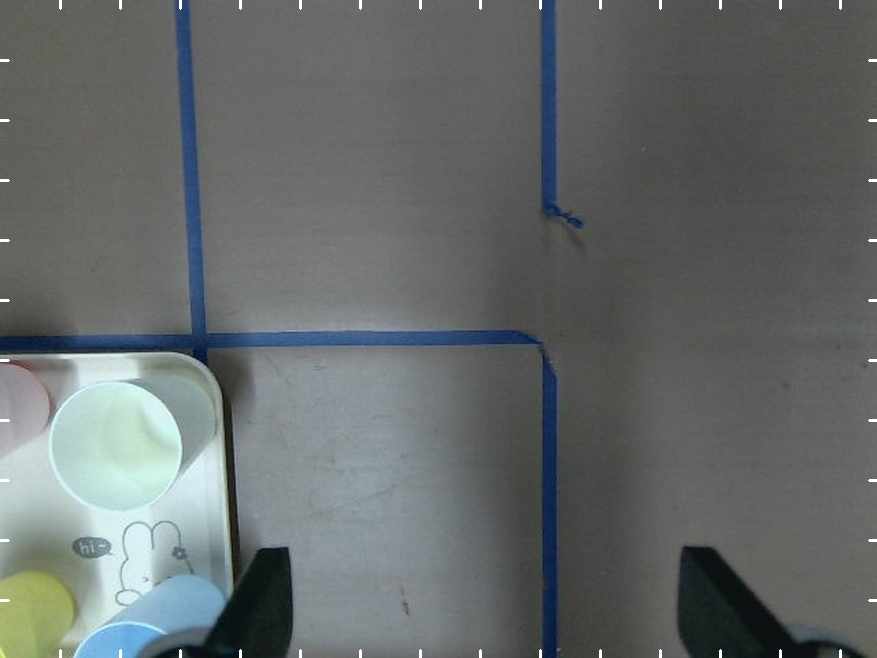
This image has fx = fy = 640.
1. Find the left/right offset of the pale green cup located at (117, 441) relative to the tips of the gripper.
24.0 cm to the left
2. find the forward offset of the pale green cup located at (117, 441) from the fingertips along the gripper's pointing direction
~27.4 cm
